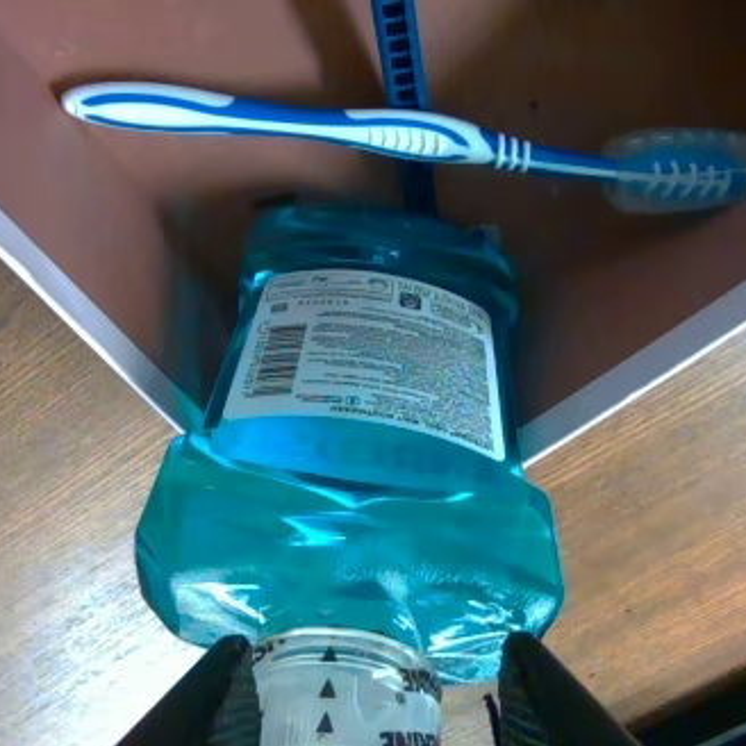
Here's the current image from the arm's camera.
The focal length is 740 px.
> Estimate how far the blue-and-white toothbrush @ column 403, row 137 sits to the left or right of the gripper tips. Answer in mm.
6 millimeters to the right.
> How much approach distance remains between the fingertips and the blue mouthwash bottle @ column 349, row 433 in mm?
About 50 millimeters.
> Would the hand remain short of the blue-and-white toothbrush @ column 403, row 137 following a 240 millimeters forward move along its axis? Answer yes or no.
No.
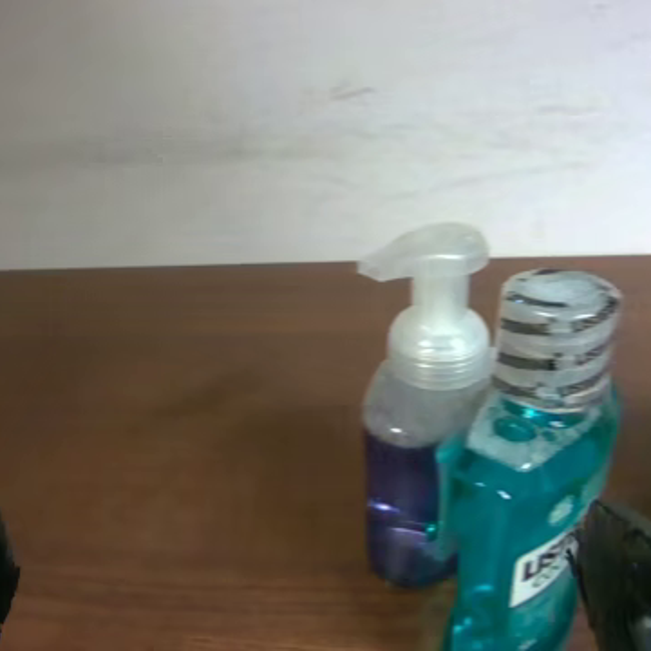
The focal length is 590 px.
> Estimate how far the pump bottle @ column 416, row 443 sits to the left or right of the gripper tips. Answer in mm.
48 millimeters to the right.
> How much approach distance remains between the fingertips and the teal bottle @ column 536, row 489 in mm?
About 57 millimeters.
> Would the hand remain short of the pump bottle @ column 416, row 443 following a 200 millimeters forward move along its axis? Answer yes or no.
No.
